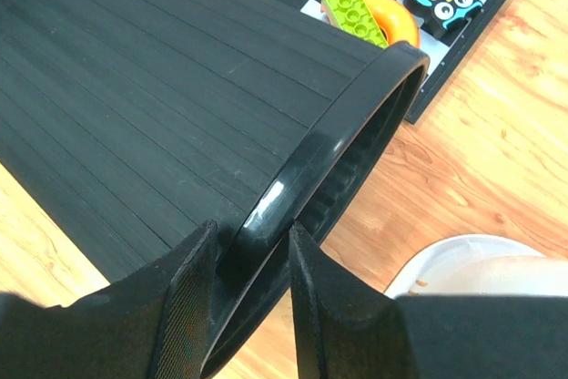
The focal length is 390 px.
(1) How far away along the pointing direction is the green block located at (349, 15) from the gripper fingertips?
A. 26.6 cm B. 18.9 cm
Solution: A
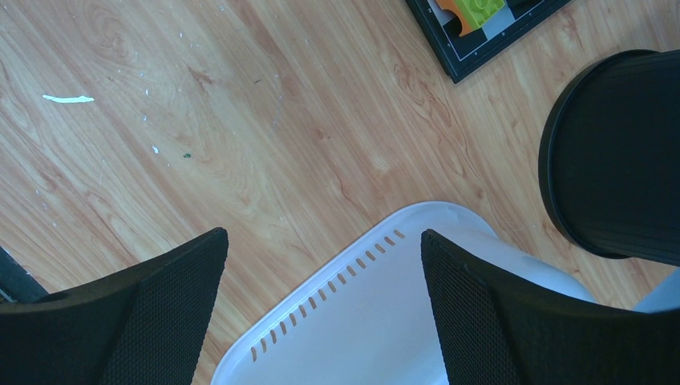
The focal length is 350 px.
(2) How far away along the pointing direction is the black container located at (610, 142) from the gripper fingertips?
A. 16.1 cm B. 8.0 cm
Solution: A
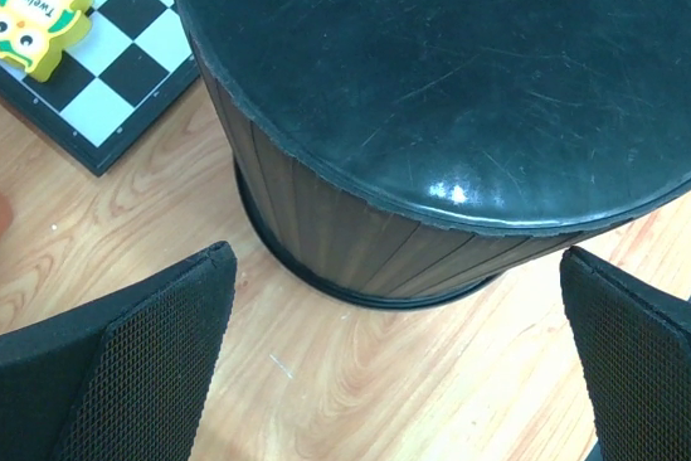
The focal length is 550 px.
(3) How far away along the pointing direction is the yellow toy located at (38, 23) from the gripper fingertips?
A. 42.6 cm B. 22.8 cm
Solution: B
